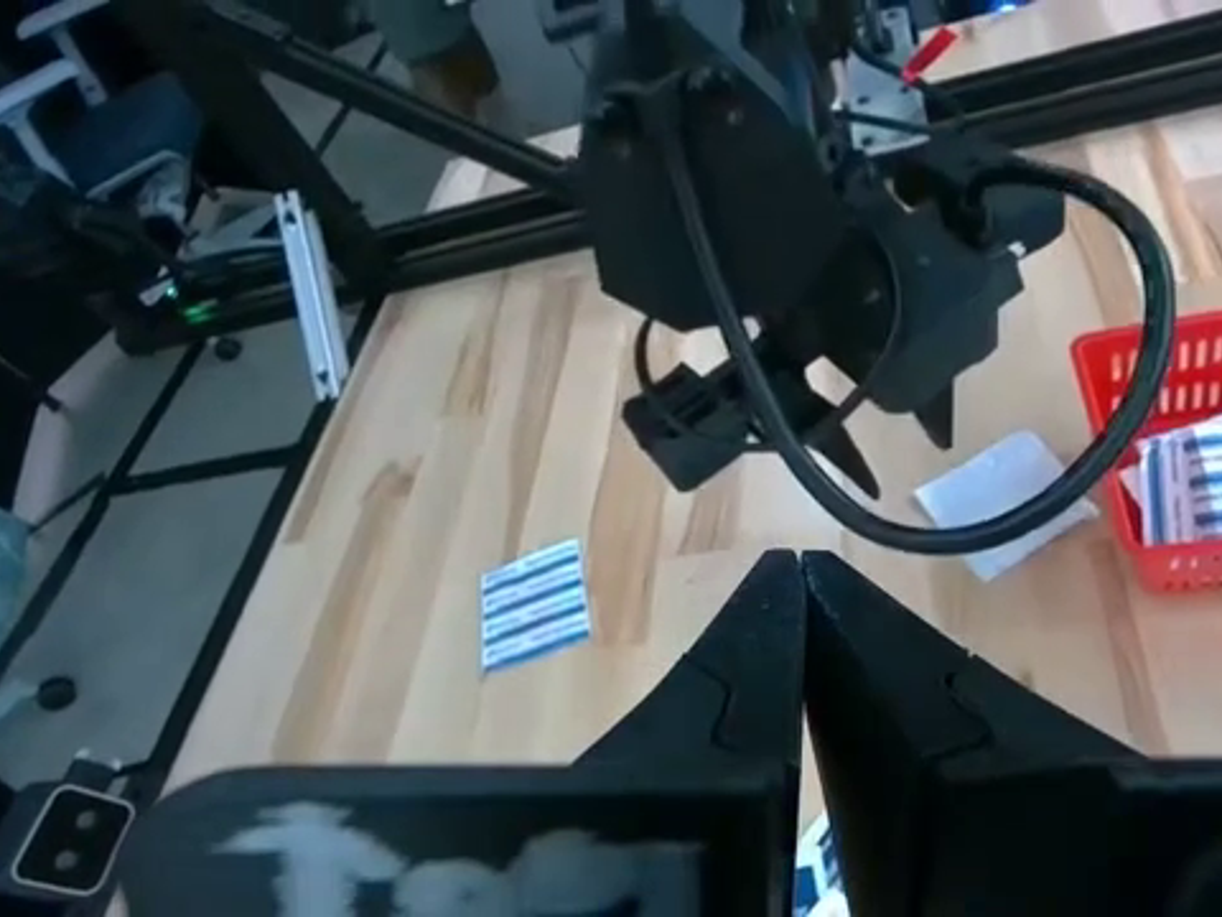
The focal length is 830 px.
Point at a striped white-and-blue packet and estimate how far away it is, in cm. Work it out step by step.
Pixel: (533, 594)
Edge pixels: (481, 621), (583, 590)
Span in the image = sqrt((583 - 481)^2 + (621 - 590)^2) = 107 px
Physical span ≈ 5.9 cm
Depth = focal length * physical span / span in the image = 830 * 5.9 / 107 = 45.8 cm
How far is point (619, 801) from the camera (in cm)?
3.5
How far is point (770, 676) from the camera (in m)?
0.071
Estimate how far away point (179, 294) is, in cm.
74.7
